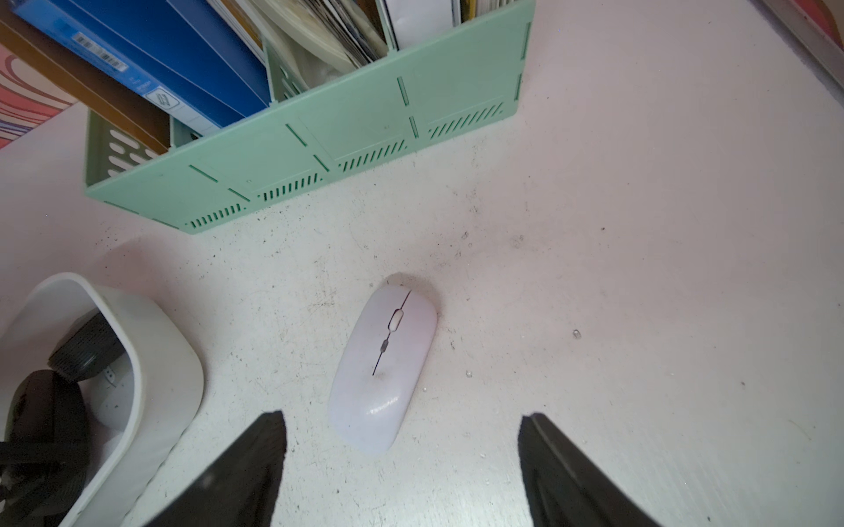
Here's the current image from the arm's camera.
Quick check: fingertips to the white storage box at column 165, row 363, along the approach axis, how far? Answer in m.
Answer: 0.105 metres
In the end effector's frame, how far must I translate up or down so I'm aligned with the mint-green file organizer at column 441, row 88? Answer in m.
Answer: 0.097 metres up
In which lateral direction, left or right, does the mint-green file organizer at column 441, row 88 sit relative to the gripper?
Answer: right
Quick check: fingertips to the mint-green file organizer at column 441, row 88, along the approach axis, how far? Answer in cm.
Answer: 17.1 centimetres
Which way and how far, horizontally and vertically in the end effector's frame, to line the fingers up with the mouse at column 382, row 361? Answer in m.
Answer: 0.019 metres to the left; 0.061 metres down
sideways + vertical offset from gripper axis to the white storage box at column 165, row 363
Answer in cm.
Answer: 18.6 centimetres to the left; 7.6 centimetres down
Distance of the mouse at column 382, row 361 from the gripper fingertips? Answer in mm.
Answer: 112 millimetres
